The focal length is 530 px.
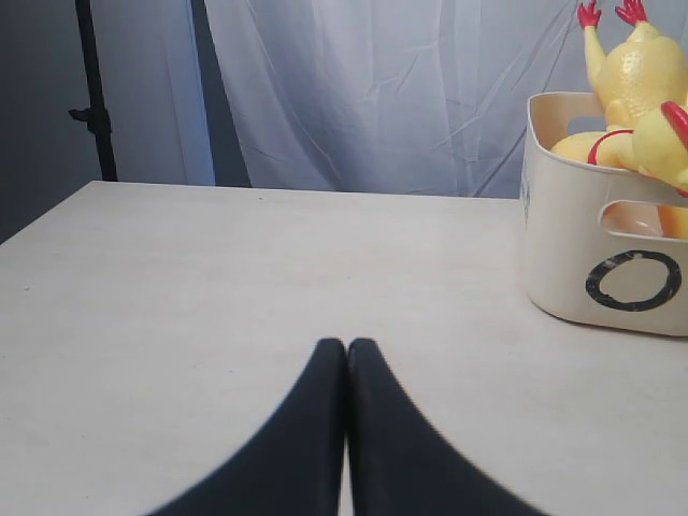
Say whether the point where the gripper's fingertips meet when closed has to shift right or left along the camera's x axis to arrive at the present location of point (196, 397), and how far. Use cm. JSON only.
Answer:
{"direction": "left", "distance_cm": 10.6}

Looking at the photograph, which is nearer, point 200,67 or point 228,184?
point 200,67

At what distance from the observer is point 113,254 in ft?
1.85

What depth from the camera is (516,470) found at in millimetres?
326

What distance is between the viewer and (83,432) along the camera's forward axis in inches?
13.92

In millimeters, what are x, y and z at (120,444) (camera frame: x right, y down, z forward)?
(-143, 136, 345)

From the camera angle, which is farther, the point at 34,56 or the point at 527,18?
the point at 34,56

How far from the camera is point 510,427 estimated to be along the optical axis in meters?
0.35

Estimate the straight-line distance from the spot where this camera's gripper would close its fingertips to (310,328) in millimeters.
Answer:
334

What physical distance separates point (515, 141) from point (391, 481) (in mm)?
798

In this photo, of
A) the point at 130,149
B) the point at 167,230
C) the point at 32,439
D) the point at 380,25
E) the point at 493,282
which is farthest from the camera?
the point at 130,149

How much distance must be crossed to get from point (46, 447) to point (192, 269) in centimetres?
21.9

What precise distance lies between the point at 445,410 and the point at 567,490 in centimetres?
8.6

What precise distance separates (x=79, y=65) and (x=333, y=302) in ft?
2.15

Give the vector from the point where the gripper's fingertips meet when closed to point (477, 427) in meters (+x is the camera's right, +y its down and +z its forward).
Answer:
(0.088, 0.097, 0.236)

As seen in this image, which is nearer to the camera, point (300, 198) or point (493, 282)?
point (493, 282)

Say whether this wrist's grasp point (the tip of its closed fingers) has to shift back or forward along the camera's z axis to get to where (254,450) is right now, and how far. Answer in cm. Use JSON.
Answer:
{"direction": "back", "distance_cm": 4.6}

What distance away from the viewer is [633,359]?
413mm

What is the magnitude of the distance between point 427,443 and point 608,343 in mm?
411

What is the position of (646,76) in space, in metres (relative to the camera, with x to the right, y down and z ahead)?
(0.286, -0.148, 0.503)

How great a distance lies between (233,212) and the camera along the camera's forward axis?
0.65 meters

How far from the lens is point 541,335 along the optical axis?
0.44 m

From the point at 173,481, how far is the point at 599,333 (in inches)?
13.44

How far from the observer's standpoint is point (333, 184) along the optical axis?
96.7 cm

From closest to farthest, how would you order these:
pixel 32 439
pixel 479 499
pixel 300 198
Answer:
pixel 479 499 → pixel 32 439 → pixel 300 198

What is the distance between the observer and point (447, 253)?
0.56 meters

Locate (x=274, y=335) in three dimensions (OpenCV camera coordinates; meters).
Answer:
(-0.057, 0.085, 0.441)
